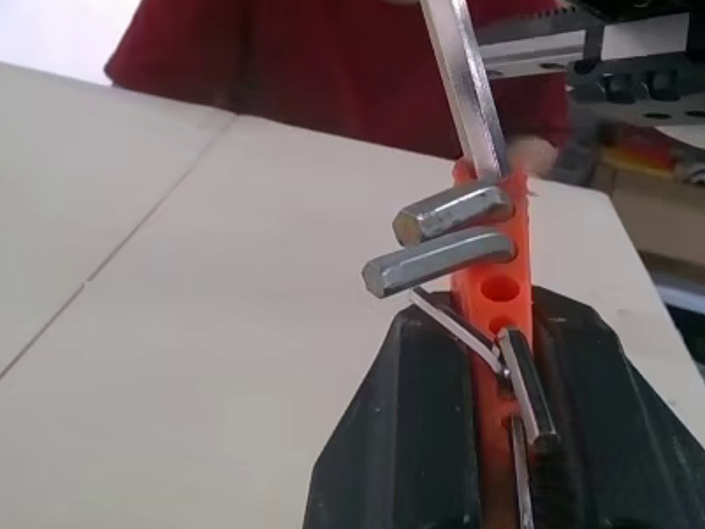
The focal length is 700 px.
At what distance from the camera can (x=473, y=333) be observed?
7.7 cm

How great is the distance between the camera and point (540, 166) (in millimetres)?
786

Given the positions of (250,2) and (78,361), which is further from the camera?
(250,2)

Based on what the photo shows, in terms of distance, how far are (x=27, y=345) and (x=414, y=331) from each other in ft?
1.075

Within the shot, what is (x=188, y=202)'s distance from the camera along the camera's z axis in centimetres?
52.2

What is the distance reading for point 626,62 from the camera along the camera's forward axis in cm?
12.5

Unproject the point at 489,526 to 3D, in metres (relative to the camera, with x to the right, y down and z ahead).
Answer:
(0.014, 0.027, 0.070)

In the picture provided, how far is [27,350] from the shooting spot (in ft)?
1.163

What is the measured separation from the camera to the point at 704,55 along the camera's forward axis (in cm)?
11.9

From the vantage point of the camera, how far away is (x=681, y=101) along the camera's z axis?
0.126m

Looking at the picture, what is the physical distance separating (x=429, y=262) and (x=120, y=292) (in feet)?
1.182

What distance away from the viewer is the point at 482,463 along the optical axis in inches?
2.82

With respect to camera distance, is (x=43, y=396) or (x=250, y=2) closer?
(x=43, y=396)

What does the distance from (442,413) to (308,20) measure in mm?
743

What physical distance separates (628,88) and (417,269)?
7.5 centimetres

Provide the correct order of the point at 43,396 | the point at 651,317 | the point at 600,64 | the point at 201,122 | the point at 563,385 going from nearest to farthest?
1. the point at 563,385
2. the point at 600,64
3. the point at 43,396
4. the point at 651,317
5. the point at 201,122

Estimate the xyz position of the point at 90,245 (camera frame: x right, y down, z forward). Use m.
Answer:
(-0.162, -0.012, 0.448)

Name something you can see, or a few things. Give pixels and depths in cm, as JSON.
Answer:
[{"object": "loose hex key", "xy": [436, 9], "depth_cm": 7.9}, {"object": "hex key holder", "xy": [493, 296], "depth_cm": 8.3}]
